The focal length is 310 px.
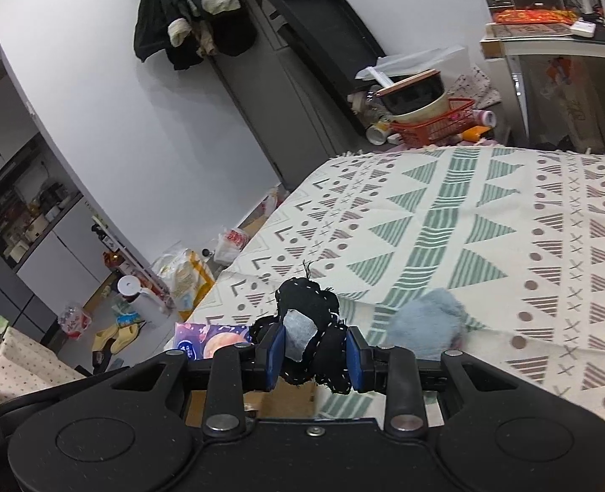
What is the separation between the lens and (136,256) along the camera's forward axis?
1.44 metres

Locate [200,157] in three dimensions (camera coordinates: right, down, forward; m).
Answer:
(-0.523, -0.453, 1.501)

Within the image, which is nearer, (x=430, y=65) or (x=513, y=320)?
(x=513, y=320)

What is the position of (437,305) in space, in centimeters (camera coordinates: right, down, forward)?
(13.0, 5.7, 28.1)

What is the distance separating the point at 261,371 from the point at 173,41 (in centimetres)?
138.4

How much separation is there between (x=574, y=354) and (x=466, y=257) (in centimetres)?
19.6

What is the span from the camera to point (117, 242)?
1468 mm

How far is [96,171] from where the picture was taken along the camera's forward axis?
1.15 m

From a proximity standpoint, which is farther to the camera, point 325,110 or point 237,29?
point 237,29

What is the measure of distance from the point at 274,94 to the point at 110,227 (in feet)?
3.36

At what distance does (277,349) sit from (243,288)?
1.592ft

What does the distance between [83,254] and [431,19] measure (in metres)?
2.64

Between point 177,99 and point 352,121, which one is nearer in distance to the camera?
point 352,121

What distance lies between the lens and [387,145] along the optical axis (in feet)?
2.76

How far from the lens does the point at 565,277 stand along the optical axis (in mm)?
279

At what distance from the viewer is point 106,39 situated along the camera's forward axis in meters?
1.01

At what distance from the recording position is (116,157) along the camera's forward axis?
120.5cm

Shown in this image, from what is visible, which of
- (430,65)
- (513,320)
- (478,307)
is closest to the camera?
(513,320)

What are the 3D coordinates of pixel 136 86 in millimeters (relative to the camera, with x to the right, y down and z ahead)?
(-784, -754, 1196)

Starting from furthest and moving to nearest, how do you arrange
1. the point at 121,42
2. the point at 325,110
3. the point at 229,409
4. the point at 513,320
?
the point at 121,42, the point at 325,110, the point at 513,320, the point at 229,409

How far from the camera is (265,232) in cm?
70.6

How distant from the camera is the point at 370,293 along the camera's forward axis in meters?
0.42

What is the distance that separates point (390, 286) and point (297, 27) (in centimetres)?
71.0
